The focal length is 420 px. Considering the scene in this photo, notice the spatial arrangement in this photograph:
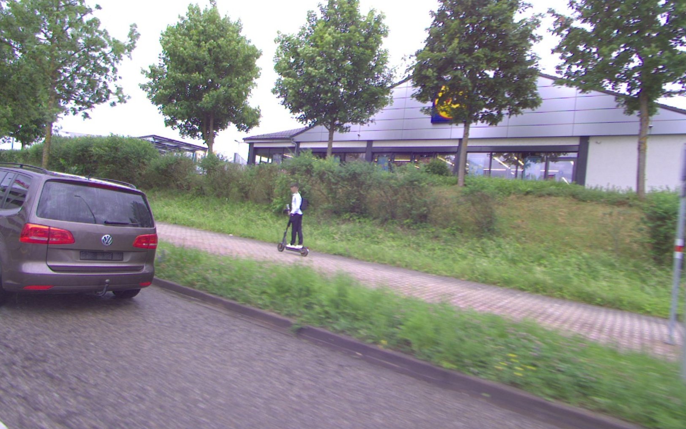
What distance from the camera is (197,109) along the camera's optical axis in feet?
91.0

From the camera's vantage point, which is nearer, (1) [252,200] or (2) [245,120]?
(1) [252,200]

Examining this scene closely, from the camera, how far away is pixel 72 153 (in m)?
30.5

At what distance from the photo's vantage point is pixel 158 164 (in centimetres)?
2365

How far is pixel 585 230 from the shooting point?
13.4 m

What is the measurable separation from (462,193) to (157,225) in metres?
13.5

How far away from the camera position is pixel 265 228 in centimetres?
1782

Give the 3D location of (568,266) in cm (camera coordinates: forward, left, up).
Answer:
(1158, -641, -143)

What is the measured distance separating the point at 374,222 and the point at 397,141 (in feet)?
38.7

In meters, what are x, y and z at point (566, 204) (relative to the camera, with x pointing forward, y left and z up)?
(15.29, -8.38, 0.37)

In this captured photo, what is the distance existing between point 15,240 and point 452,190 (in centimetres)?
1507

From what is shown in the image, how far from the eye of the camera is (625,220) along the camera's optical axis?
13.7 meters

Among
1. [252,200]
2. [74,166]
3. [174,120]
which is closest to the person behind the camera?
[252,200]

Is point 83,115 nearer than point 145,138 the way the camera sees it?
Yes

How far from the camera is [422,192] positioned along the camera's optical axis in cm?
1497

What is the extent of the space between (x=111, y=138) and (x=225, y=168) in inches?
402

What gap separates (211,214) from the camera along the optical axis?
2045cm

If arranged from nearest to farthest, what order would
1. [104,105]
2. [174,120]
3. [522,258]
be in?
[522,258], [104,105], [174,120]

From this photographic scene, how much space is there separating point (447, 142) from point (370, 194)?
10988 millimetres

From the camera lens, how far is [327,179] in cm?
1704

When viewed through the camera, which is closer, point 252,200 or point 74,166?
point 252,200

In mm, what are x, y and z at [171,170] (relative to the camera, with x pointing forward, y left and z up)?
(23606, 9492, 2336)

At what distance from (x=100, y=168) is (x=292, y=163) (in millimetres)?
18059
